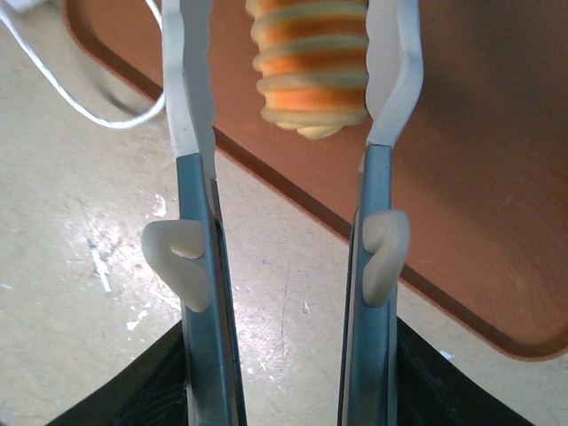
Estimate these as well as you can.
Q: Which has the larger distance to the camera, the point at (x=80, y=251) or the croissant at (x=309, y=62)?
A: point at (x=80, y=251)
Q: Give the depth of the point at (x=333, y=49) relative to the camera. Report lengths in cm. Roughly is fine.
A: 17
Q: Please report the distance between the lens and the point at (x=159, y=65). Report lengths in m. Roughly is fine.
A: 0.22
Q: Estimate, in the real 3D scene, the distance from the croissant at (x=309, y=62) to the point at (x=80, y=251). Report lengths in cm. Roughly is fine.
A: 20
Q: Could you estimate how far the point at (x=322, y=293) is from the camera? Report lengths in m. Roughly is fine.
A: 0.23
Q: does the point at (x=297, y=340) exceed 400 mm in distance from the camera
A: no
